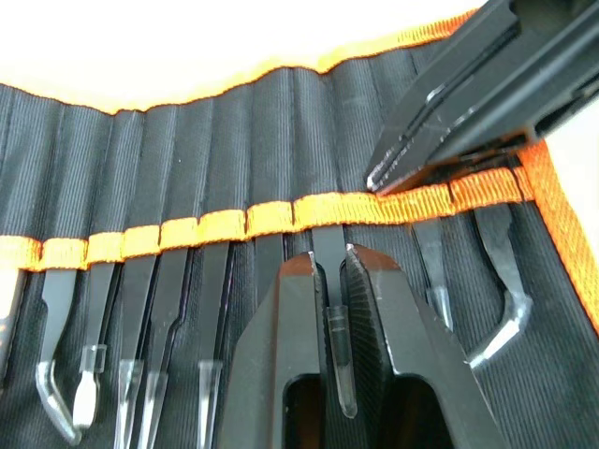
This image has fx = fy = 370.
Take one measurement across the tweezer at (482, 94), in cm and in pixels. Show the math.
Physical size ~ 3.7 cm
Edge pixels: (444, 42), (521, 147)
Size in the image = sqrt((521 - 444)**2 + (147 - 42)**2) = 130 px
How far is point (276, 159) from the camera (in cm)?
12.8
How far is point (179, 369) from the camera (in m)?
0.107
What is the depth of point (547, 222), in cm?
10.4
